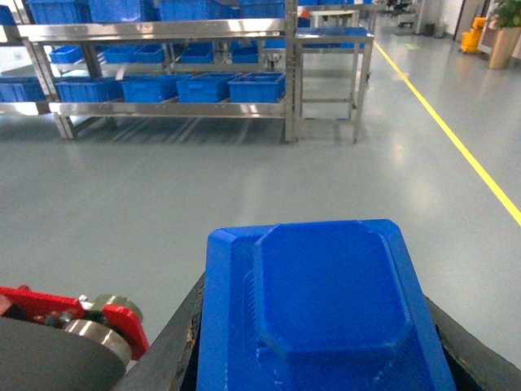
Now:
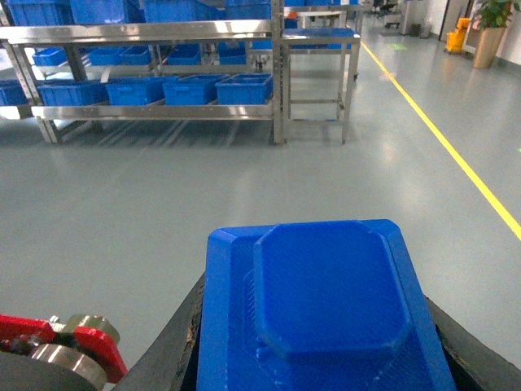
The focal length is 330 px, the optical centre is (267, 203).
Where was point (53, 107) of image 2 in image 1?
[69, 103]
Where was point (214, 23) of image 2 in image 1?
[227, 22]
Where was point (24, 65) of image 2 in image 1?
[42, 62]
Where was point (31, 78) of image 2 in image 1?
[49, 75]
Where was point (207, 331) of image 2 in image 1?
on the gripper
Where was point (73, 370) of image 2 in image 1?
[102, 343]
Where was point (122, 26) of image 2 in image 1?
[138, 24]
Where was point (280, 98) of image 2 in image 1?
[292, 96]
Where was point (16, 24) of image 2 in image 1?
[36, 23]
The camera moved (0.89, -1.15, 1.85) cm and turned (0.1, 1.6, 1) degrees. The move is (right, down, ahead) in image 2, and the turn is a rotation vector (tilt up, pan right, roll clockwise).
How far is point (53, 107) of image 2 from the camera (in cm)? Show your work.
In image 1: (69, 103)
Lens distortion: small
Corrected for the turn = (69, 103) rotated by (-0.1, -1.6, -1) degrees = (55, 105)
Parallax in x = 55 - 53 = 2 px, too small to triangulate
Depth by eye ~ 245.7 cm
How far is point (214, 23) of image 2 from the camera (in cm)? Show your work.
In image 1: (227, 22)
Lens distortion: small
Corrected for the turn = (227, 22) rotated by (-0.1, -1.6, -1) degrees = (214, 23)
Parallax in x = 214 - 214 = 0 px, too small to triangulate
Depth by eye ~ 206.4 cm
